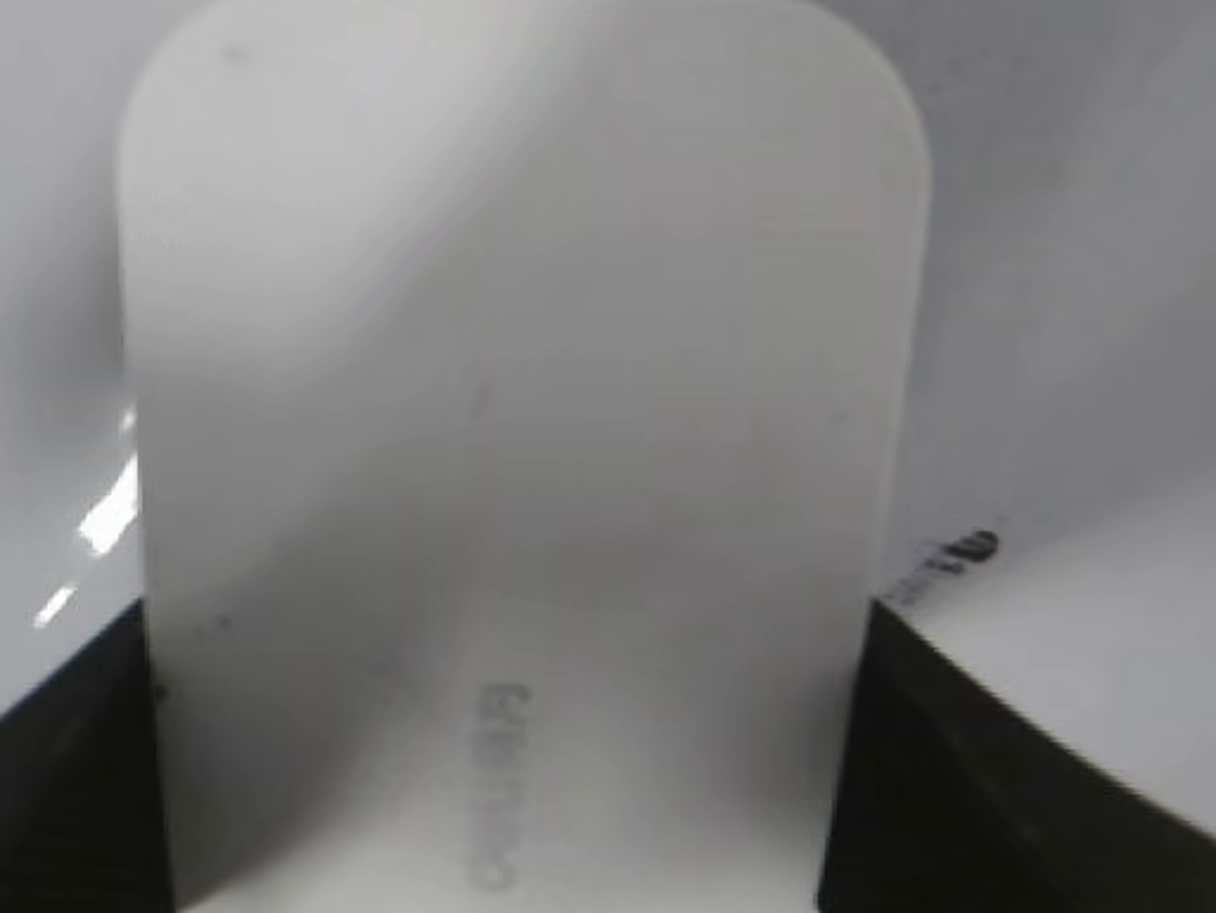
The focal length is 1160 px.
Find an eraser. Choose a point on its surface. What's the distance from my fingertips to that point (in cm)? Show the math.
Where the fingertips would meet: pixel (492, 658), depth ≈ 12.1 cm
Eraser: pixel (522, 364), depth ≈ 9.2 cm
Ahead = object depth - fingertip depth = 9.2 - 12.1 = -2.9 cm
Right of the fingertips ≈ 0.3 cm
Down from the fingertips ≈ -2.9 cm
Straight-line distance = √(ahead² + right² + down²) = √((-2.9)² + 0.3² + (-2.9)²) = 4.1 cm
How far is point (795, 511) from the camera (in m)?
0.096
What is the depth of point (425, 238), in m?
0.089
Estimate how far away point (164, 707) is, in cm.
10.1
